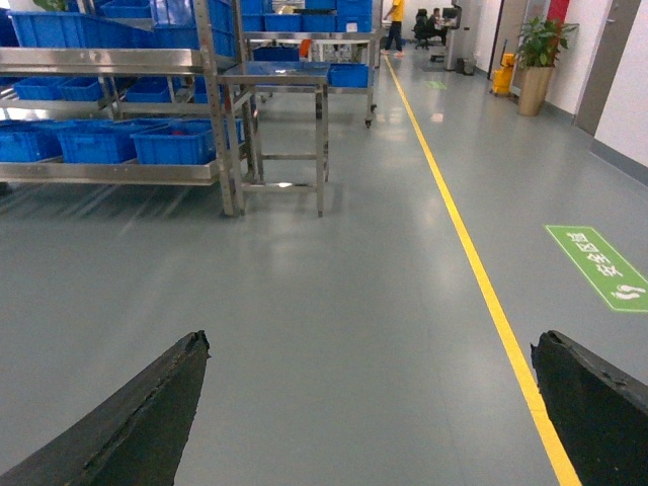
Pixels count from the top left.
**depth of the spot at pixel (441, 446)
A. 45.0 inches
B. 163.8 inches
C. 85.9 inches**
A

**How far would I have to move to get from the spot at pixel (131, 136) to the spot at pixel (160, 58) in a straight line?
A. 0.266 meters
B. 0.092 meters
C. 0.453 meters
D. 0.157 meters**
C

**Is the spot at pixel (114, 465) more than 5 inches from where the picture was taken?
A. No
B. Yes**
A

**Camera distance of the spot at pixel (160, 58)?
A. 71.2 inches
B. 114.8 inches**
A

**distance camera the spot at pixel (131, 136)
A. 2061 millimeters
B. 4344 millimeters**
A

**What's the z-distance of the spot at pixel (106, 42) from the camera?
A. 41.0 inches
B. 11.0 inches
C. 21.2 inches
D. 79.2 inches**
D

